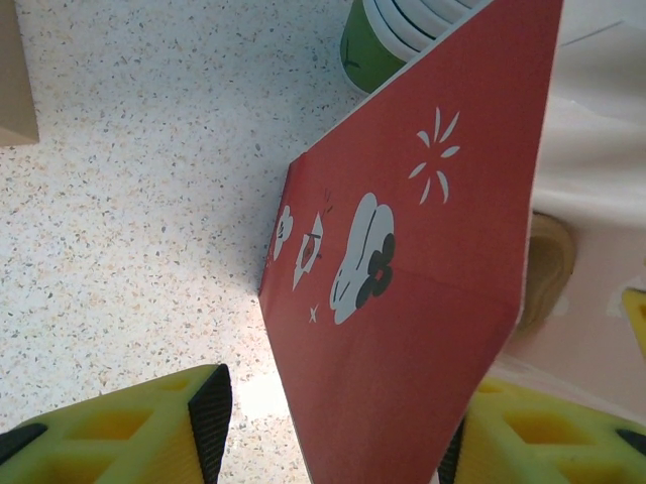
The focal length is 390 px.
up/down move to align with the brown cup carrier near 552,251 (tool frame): down: 64 millimeters
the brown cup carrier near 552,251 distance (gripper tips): 257 millimeters
